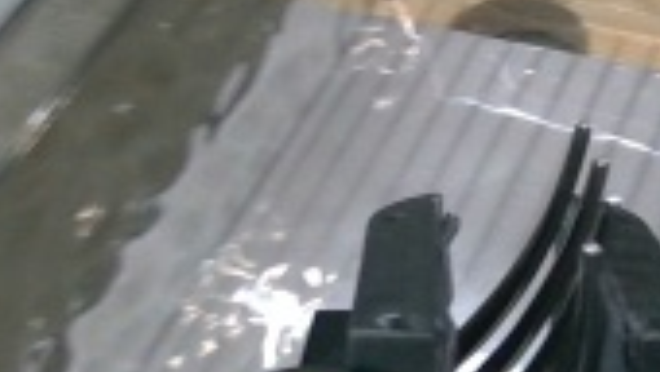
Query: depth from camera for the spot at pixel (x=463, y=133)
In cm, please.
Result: roughly 23.4 cm
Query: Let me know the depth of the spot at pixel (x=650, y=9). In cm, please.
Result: roughly 22.9 cm
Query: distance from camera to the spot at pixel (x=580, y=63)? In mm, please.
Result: roughly 236 mm
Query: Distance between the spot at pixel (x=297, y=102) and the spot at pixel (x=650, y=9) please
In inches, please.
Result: roughly 4.1 in
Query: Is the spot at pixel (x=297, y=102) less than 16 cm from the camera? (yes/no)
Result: no
